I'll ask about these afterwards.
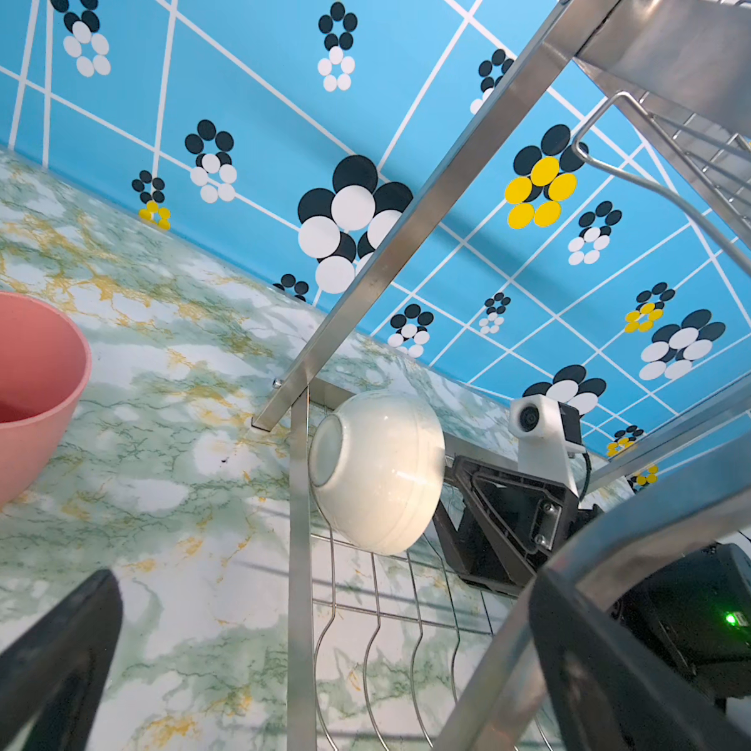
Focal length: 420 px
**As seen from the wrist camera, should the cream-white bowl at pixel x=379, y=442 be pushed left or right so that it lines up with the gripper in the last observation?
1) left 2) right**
1)

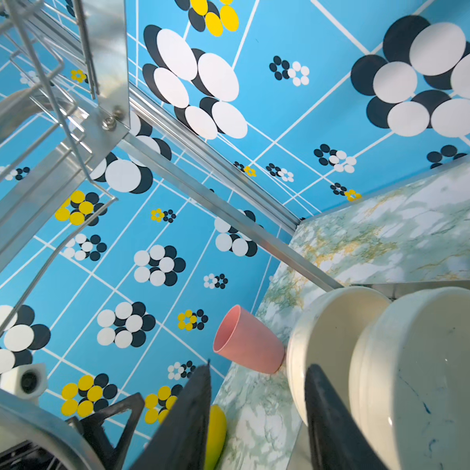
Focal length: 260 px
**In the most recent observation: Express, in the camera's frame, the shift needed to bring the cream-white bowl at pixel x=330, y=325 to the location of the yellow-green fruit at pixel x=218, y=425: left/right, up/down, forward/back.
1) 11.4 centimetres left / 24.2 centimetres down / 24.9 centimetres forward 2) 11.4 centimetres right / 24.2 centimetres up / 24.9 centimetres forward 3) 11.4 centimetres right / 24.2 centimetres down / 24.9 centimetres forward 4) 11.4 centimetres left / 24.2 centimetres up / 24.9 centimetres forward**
1)

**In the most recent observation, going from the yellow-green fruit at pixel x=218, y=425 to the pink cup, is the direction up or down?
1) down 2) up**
2)

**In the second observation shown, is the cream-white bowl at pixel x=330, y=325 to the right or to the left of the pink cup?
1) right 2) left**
1)

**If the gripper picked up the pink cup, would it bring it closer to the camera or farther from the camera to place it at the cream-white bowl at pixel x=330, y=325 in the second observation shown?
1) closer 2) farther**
1)

